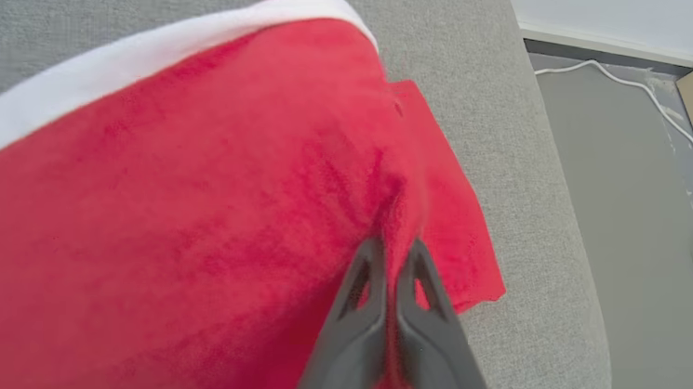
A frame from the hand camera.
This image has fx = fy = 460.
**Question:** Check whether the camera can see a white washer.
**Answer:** No

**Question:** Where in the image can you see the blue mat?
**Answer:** Blue mat not found

**Question:** Find the floor and give the pixel.
**Answer:** (631, 258)

**Question:** The point at (459, 84) — depth? Use cm. Round it. Say it as you would aloud.
**Answer:** Thirty-three centimetres

